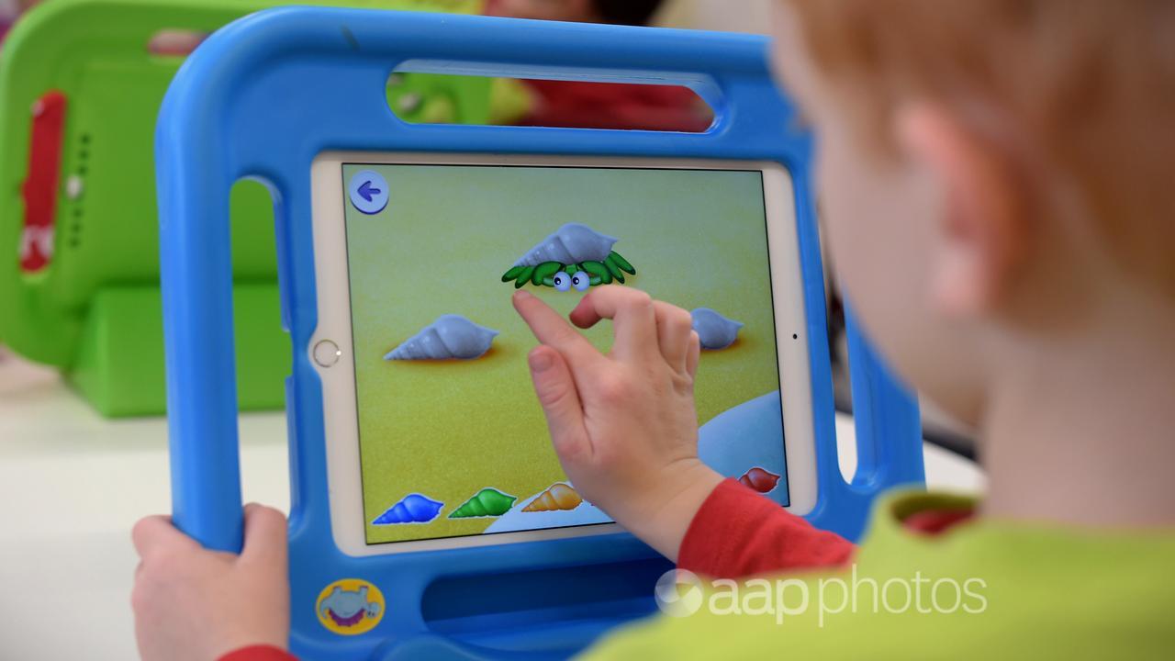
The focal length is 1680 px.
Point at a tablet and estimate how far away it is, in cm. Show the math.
Location: (474, 346)
Edges: (318, 371), (798, 283)
Apparent size = √((798 − 318)² + (371 − 283)²) = 488 px
Physical size ≈ 23.0 cm
Distance = focal length × physical size ÷ apparent size = 1680 × 23.0 ÷ 488 = 79.2 cm
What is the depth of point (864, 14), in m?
0.522
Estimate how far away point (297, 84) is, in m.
0.766
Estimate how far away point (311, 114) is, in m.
0.770
